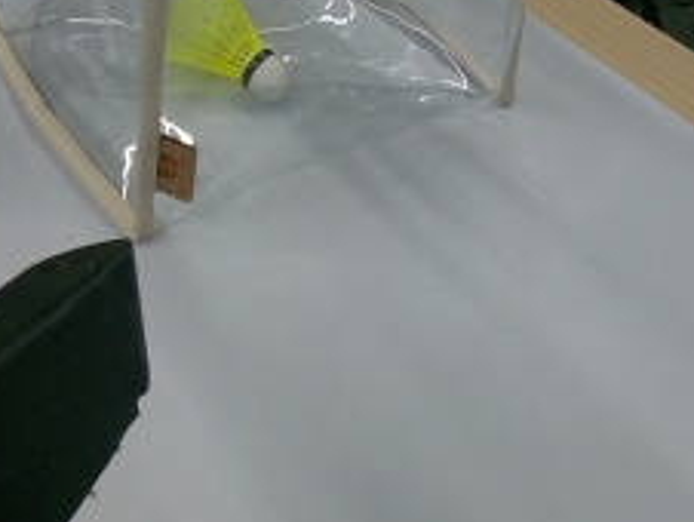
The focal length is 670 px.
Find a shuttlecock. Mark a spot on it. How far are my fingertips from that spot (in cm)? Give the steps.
Where the fingertips would meet: pixel (463, 262), depth ≈ 11.2 cm
Shuttlecock: pixel (213, 41), depth ≈ 37.5 cm
Ahead = object depth - fingertip depth = 37.5 - 11.2 = 26.3 cm
Right of the fingertips ≈ -11.9 cm
Down from the fingertips ≈ -10.9 cm
Straight-line distance = sqrt(ahead^2 + right^2 + down^2) = sqrt(26.3^2 + (-11.9)^2 + (-10.9)^2) = 30.9 cm
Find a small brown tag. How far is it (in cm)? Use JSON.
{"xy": [173, 151], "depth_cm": 29.4}
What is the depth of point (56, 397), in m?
0.067
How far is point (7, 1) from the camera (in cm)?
40.9
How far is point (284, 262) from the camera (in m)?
0.318
